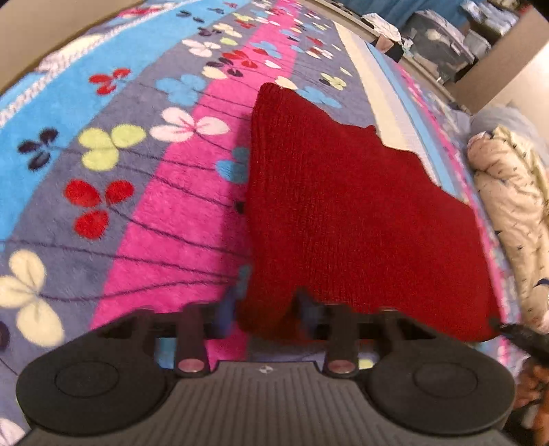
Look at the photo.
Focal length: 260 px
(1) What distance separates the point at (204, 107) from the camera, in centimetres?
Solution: Roughly 27.7 cm.
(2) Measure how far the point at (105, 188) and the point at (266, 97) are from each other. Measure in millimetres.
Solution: The distance is about 177 mm.
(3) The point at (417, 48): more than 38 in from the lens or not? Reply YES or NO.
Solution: YES.
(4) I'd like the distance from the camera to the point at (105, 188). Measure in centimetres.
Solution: It's roughly 18.0 cm from the lens.
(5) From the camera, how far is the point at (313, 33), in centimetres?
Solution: The depth is 68.6 cm.
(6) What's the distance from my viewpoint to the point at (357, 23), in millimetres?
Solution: 1364 mm or so.
